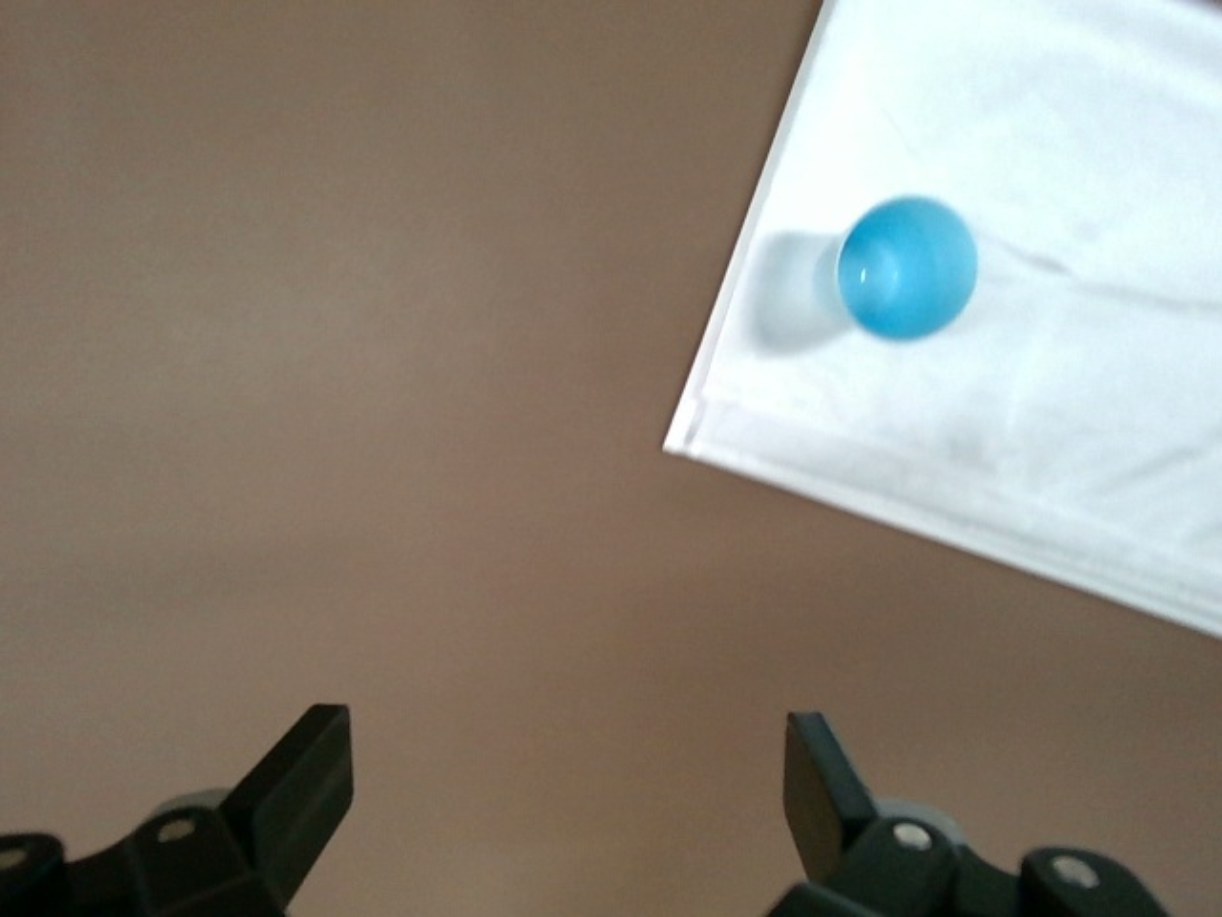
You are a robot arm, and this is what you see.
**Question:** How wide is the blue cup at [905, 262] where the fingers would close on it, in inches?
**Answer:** 3.0 inches

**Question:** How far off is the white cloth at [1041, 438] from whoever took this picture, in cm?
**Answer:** 48.8 centimetres

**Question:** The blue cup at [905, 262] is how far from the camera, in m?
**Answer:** 0.433 metres

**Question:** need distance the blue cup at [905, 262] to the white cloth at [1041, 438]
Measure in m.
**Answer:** 0.161 metres

